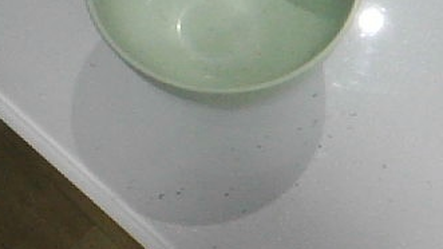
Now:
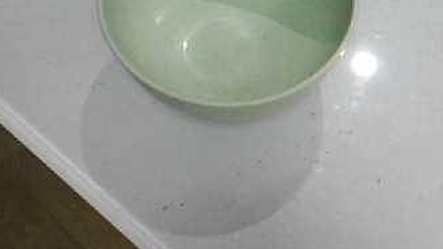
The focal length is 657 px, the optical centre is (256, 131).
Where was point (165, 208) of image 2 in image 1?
[160, 196]
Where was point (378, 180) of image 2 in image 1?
[383, 164]
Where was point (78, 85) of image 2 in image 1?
[67, 65]
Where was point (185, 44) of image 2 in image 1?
[179, 22]
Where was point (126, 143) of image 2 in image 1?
[118, 128]
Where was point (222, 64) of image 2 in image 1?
[219, 43]
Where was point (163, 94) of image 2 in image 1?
[154, 80]
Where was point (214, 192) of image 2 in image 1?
[212, 179]
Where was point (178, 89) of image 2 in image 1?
[172, 70]
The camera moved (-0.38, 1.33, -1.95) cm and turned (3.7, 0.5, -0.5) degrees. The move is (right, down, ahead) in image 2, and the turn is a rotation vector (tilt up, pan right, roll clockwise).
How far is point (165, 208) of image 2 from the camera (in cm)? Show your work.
In image 1: (160, 196)
Lens distortion: small
Without the rotation = (160, 196) rotated by (-3.7, -0.5, 0.5) degrees = (153, 238)
Parallax in y = 238 - 208 = 30 px
Pixels from centre = 238 - 131 = 107 px
Depth = (focal length × move down - pixels from centre × move ahead) / parallax = (657 × 1.33 - 107 × (-1.95)) / 30 = (873.81 - (-208.65)) / 30 = 1082.46 / 30 = 36.1 cm
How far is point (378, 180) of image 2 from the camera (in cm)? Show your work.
In image 1: (383, 164)
Lens distortion: small
Without the rotation = (383, 164) rotated by (-3.7, -0.5, 0.5) degrees = (377, 208)
Parallax in y = 208 - 180 = 28 px
Pixels from centre = 208 - 131 = 77 px
Depth = (focal length × move down - pixels from centre × move ahead) / parallax = (657 × 1.33 - 77 × (-1.95)) / 28 = (873.81 - (-150.15)) / 28 = 1023.96 / 28 = 36.6 cm
